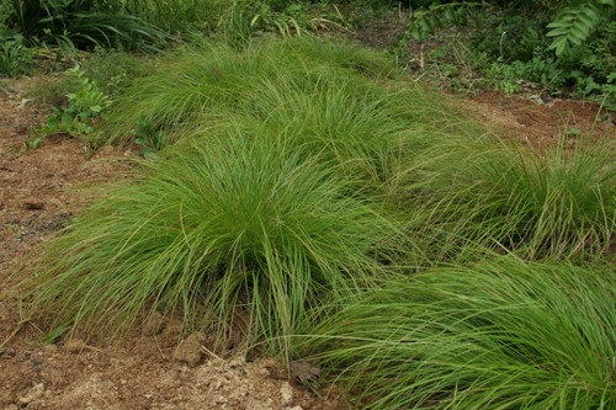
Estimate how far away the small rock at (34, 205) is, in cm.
324.4
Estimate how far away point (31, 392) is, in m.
2.017
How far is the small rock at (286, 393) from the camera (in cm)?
213.3
